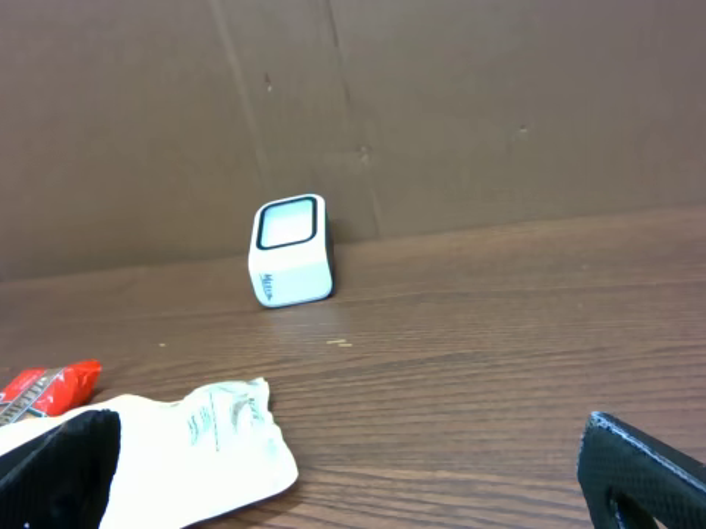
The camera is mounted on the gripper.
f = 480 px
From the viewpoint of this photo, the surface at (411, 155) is 60.0 centimetres away.
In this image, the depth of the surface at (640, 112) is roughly 51.7 centimetres.
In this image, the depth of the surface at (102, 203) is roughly 77.1 centimetres.
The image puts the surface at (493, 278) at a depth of 50.1 centimetres.
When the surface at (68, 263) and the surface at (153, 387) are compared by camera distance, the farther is the surface at (68, 263).
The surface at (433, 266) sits 55.4 centimetres from the camera.
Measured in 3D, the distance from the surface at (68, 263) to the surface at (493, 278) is 76.0 centimetres.
